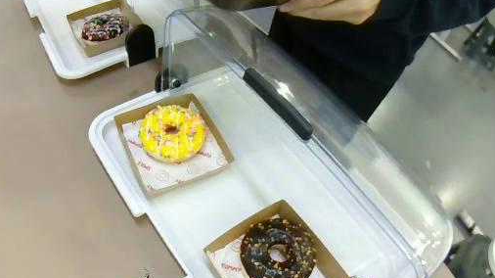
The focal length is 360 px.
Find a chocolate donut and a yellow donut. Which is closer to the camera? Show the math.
Chocolate donut: pixel (285, 235), depth: about 42.6 cm
Yellow donut: pixel (172, 132), depth: about 49.8 cm
Compare the depths: 42.6 < 49.8
Closer to the camera: chocolate donut
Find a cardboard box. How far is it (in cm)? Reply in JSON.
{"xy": [329, 264], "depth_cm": 43.0}
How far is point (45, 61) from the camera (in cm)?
58.2
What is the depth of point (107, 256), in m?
0.419
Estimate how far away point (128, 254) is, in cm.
42.5
